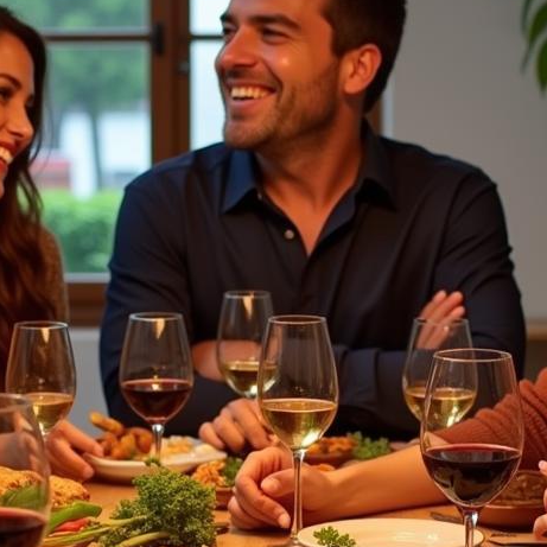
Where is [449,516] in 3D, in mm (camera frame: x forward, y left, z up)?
(2223, -231, -319)

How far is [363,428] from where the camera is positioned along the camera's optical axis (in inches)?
119

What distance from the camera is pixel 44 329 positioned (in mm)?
2229

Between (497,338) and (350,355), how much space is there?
368 millimetres

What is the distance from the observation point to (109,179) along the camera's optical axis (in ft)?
19.1

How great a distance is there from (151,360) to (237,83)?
1.36 m

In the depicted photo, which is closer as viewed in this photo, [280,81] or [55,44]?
[280,81]

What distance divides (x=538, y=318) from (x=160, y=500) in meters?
3.69

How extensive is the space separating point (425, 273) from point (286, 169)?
1.21ft

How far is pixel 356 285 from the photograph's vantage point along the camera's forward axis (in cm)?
351

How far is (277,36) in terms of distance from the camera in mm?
3622

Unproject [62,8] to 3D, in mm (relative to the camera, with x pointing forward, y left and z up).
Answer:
(5745, 704, 878)

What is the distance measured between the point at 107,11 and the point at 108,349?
2.55m

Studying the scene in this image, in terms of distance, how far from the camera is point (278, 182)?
11.9 ft

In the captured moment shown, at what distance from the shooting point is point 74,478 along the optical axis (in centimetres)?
248

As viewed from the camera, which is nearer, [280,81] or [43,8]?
[280,81]

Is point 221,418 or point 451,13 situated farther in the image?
point 451,13

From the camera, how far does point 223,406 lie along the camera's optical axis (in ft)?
9.78

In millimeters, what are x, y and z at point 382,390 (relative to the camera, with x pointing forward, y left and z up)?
(3016, -193, -208)

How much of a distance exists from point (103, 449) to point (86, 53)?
11.1 feet

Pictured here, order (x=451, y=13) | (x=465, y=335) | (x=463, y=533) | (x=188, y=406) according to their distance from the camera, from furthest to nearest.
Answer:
1. (x=451, y=13)
2. (x=188, y=406)
3. (x=465, y=335)
4. (x=463, y=533)

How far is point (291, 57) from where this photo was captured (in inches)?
142

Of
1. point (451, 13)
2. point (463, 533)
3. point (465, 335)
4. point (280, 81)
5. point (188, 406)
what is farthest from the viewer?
point (451, 13)
